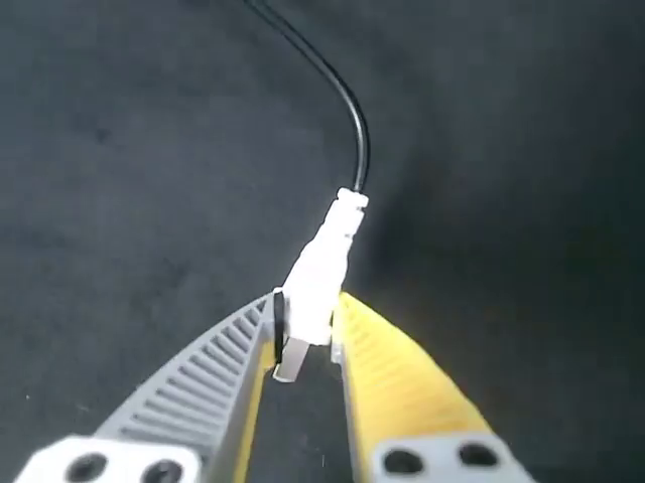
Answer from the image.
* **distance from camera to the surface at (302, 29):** 158 mm.
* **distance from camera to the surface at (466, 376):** 175 mm.
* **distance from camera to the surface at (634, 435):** 171 mm.
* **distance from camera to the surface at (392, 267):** 169 mm.
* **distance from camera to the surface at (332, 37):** 157 mm.
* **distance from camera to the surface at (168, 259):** 181 mm.
